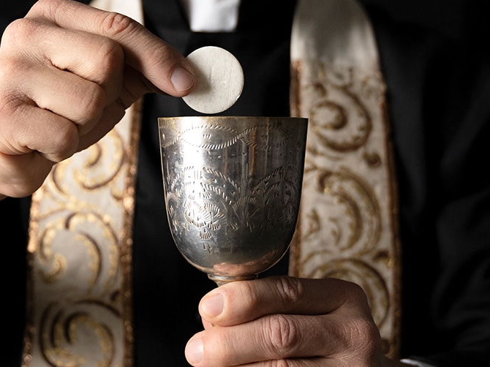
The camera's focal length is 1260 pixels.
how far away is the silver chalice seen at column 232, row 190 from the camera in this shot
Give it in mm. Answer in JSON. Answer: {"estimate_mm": 581}
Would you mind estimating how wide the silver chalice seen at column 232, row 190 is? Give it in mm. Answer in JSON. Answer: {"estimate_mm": 76}
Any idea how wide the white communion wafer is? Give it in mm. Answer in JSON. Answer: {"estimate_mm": 31}
